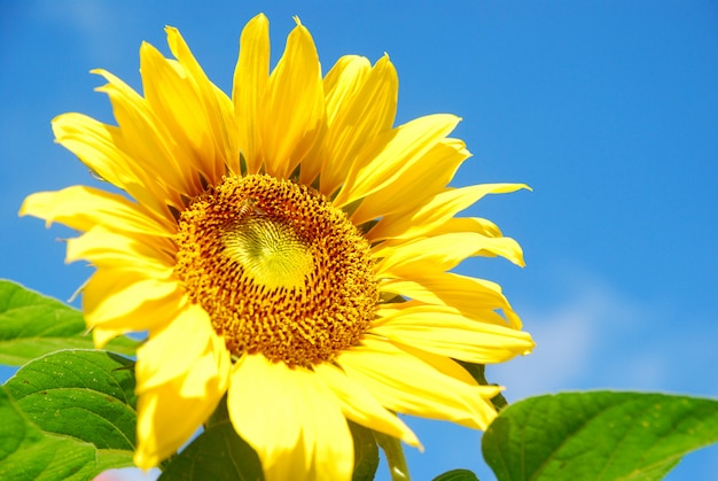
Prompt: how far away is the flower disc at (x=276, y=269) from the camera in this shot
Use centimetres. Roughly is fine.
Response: around 63 cm

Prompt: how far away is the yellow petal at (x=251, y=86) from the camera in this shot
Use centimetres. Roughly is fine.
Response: around 61 cm

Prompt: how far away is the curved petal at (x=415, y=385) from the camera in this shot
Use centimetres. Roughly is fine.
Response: around 55 cm

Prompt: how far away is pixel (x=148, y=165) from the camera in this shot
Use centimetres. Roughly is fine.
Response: around 58 cm

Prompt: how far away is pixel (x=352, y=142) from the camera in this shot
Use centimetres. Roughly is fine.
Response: around 65 cm

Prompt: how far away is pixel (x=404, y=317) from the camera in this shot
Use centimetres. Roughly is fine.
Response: around 61 cm

